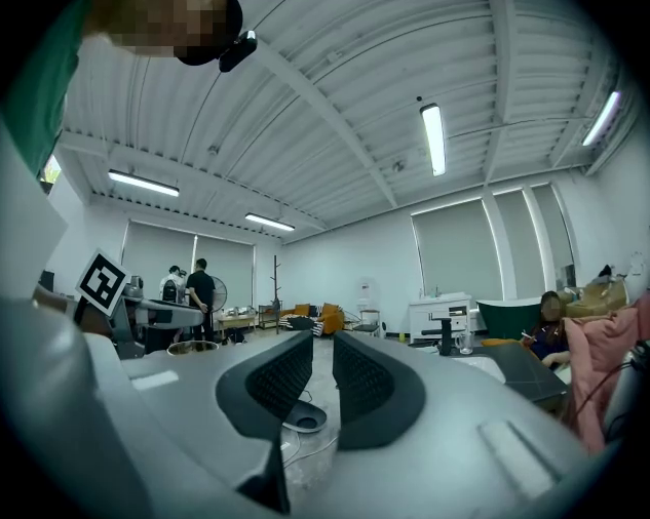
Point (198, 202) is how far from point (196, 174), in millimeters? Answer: Just about 1043mm.
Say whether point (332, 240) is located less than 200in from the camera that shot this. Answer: Yes.
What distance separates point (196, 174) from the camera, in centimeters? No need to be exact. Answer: The depth is 169cm.
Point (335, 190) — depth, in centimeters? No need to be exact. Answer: About 264cm.
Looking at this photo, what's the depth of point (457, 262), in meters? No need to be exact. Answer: 2.38m, roughly.
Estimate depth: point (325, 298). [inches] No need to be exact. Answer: The depth is 154in.
